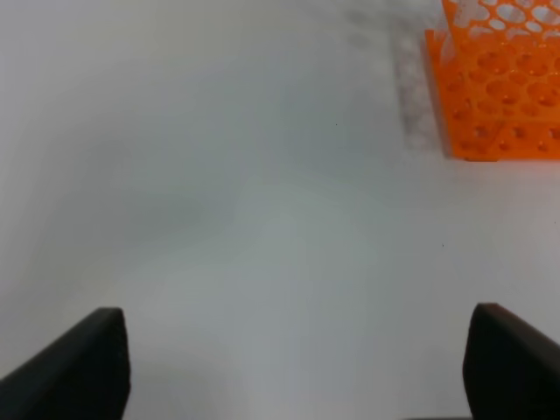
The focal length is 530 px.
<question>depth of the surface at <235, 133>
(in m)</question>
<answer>I'd estimate 0.453 meters.</answer>
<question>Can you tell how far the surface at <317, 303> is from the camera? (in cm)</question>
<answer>Looks like 36.9 centimeters.</answer>
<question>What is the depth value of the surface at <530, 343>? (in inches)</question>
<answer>I'd say 4.0 inches.</answer>
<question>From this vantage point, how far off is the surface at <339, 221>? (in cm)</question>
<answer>About 41.1 centimeters.</answer>
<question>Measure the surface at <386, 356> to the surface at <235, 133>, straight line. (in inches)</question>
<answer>Around 8.7 inches, point to point.</answer>
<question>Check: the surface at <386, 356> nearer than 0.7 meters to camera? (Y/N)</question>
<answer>Y</answer>
